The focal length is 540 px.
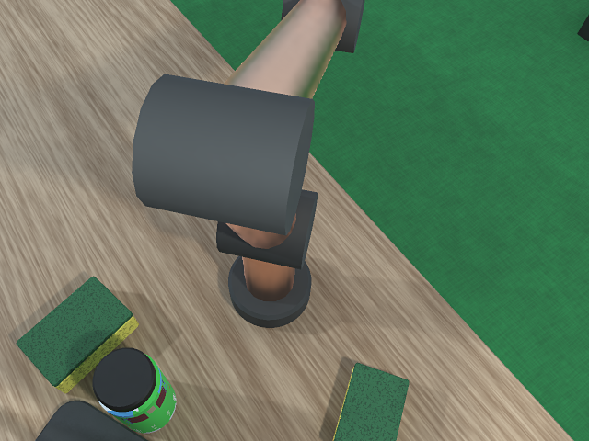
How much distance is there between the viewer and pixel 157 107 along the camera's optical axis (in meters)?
0.265

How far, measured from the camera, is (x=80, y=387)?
0.592 meters

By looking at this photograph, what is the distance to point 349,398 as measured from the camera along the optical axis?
569 mm

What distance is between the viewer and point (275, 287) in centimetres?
58.0

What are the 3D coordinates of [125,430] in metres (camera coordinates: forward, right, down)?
(0.562, -0.179, 0.224)

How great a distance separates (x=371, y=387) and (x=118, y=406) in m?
0.260

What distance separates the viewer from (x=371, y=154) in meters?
1.679

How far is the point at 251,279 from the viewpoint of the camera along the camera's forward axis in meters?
0.578

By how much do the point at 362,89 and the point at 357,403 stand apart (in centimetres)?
140.8

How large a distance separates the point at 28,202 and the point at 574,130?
5.364 ft

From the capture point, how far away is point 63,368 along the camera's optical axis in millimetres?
563

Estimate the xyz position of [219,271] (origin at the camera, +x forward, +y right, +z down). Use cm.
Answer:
(67.0, -9.4, 6.4)

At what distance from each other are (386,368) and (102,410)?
0.320 m

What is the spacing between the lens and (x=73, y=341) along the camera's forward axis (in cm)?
57.9

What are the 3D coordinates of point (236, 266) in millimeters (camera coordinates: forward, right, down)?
(636, -68, 55)

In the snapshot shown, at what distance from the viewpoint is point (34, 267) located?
0.664 m

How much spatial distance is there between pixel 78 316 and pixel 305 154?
40.9 cm

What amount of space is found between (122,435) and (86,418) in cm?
4.5
